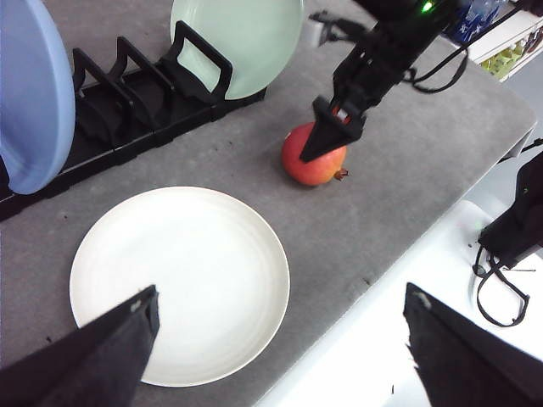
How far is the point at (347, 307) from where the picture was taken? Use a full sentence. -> The point at (347, 307) has a depth from the camera of 42.6 cm.
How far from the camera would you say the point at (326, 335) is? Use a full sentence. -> The distance between the camera and the point at (326, 335) comes out to 40.2 cm.
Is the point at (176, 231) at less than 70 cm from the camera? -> Yes.
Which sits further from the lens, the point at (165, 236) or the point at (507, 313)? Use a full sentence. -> Between the point at (507, 313) and the point at (165, 236), the more distant from the lens is the point at (507, 313).
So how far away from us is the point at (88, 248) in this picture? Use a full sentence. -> Along the camera's viewing axis, the point at (88, 248) is 37.1 cm out.
